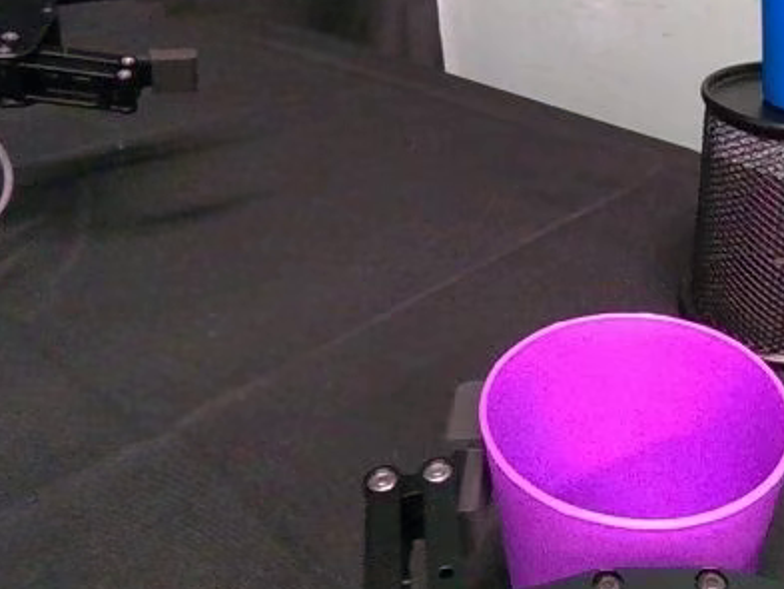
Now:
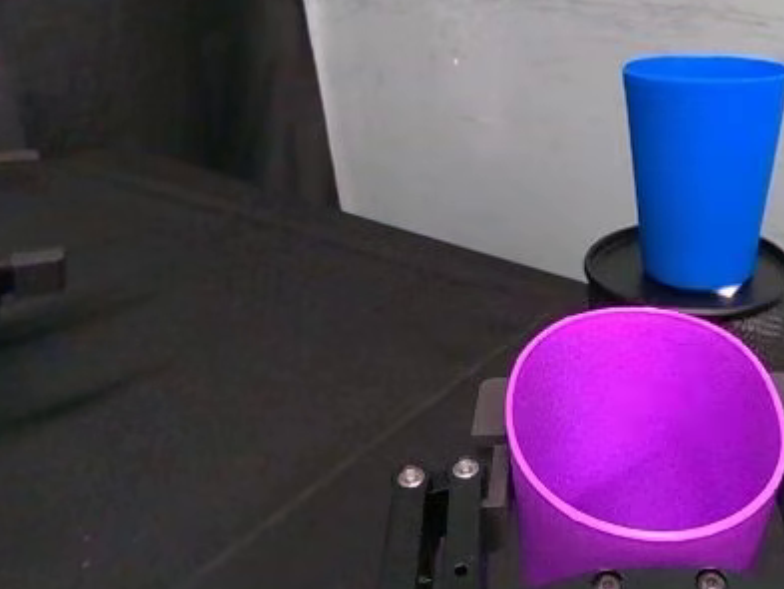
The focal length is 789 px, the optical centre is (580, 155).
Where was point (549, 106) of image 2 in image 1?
out of view
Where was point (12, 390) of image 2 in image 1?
[149, 196]
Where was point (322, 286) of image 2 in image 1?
[430, 135]
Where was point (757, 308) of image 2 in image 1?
out of view
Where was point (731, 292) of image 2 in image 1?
out of view
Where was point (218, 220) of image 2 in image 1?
[334, 75]
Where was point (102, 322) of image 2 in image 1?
[227, 149]
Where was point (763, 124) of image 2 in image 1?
out of view
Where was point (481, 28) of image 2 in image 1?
out of view
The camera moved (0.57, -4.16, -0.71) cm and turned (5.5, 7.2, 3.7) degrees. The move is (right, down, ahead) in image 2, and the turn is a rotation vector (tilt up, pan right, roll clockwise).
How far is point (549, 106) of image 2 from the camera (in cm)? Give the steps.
In image 1: out of view, so can't triangulate
Depth ≈ 86.0 cm
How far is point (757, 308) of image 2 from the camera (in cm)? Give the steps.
In image 1: out of view, so can't triangulate
Depth ≈ 28.4 cm
